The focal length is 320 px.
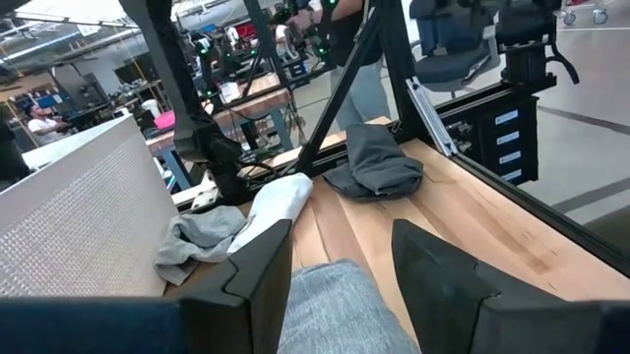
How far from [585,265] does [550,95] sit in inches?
119.82

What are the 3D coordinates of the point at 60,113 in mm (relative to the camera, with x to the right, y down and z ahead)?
(-3632, -946, 4464)

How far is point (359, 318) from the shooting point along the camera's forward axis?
0.239 metres

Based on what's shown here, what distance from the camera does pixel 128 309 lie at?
0.114ft

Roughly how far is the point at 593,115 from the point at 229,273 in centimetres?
291.8

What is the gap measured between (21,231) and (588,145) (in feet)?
8.358

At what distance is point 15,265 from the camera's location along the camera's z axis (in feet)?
0.778

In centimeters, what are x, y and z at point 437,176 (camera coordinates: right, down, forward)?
(17.8, -0.6, 47.0)

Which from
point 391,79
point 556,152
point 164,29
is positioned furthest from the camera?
point 556,152

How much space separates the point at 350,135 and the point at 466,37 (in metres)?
2.338

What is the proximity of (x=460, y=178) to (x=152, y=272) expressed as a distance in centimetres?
43.7

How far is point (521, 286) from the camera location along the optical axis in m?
0.063

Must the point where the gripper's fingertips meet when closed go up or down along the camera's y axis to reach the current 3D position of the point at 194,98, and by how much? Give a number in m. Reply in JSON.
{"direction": "up", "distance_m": 0.158}

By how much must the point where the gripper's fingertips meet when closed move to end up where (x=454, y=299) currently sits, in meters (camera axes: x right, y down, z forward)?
(0.020, 0.007, -0.041)

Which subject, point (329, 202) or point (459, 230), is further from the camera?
point (329, 202)

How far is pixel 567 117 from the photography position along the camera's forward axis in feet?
7.478

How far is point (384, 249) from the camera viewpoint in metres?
0.374

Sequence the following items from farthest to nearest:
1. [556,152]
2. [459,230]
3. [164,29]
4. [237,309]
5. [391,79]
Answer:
[556,152] → [391,79] → [164,29] → [459,230] → [237,309]

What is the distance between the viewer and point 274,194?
0.510 metres

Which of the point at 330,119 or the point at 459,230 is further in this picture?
the point at 330,119

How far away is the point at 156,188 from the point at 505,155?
2.142 feet

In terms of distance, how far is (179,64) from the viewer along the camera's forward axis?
51.3cm

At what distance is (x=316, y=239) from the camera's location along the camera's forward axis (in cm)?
43.6

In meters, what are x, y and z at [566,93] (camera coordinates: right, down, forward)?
(2.045, -0.710, 2.588)

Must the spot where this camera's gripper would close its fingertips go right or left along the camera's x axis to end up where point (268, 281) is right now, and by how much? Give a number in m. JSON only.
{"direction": "left", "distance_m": 0.021}

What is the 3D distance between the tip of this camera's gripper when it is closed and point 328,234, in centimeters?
33.1

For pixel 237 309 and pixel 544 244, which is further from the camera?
pixel 544 244
